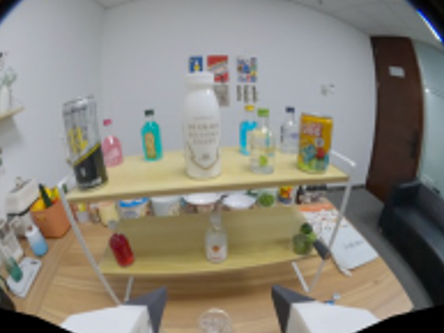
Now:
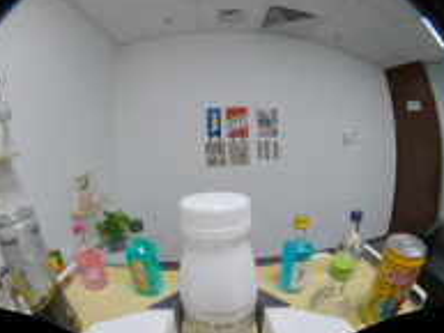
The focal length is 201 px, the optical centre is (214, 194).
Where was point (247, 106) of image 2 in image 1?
[227, 55]
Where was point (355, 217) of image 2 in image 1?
[289, 109]
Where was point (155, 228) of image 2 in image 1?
hidden
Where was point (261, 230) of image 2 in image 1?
hidden
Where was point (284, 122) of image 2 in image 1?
[262, 70]
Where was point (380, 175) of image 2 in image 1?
[358, 127]
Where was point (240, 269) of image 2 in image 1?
[208, 97]
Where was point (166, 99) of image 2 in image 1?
[151, 50]
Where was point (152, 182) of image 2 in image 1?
[138, 126]
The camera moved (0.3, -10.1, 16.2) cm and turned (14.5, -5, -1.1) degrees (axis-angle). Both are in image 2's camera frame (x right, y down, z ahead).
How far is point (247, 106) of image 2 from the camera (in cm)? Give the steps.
Match in image 1: (227, 55)
Lens distortion: too large to triangulate
Estimated depth ≈ 179.8 cm
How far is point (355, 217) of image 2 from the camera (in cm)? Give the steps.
Match in image 1: (289, 109)
Lens distortion: too large to triangulate
Estimated depth ≈ 20.9 cm
